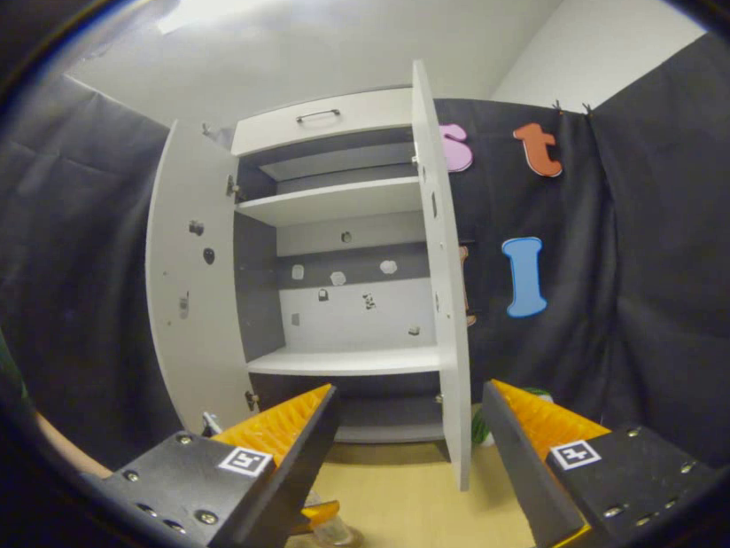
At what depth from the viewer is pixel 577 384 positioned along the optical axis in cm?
81.7

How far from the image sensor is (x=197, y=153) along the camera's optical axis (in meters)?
0.485

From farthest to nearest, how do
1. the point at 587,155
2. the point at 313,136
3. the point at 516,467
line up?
the point at 587,155 → the point at 313,136 → the point at 516,467

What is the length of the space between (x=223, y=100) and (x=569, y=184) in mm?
2834

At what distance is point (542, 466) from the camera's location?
5.7 centimetres

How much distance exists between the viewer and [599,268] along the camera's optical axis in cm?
82.2

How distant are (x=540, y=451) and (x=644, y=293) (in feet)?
3.634

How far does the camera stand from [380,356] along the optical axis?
0.756 meters

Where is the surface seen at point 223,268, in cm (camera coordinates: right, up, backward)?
(-33.3, 1.4, -60.7)

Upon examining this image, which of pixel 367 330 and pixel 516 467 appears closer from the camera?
pixel 516 467

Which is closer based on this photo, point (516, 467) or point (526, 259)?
point (516, 467)

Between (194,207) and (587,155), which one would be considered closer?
(194,207)

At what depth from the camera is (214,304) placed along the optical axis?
0.563m

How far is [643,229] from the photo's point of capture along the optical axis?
649 millimetres

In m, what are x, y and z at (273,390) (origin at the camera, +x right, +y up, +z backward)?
(-0.278, -0.381, -0.736)

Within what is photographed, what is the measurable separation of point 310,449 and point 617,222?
4.227 ft

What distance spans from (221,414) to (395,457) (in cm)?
48.0

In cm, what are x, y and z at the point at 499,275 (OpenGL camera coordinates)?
(46.2, -0.7, -90.0)

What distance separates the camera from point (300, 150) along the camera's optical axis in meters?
0.682

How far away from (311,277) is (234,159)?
481mm

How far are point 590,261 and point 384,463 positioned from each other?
105.1 centimetres

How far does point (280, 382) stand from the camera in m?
0.783

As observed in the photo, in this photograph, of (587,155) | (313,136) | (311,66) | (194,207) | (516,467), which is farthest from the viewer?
(311,66)
